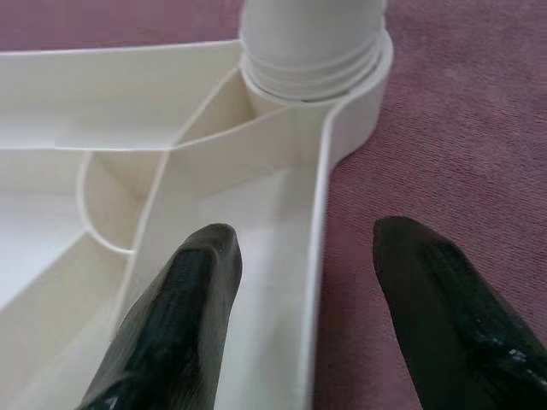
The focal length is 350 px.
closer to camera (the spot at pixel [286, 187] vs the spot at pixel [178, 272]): spot at pixel [178, 272]
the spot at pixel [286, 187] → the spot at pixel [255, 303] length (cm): 6
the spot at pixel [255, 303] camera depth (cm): 14
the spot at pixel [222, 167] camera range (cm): 16
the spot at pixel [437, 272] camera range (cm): 7
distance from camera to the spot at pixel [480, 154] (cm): 15
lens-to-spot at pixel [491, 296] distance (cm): 6
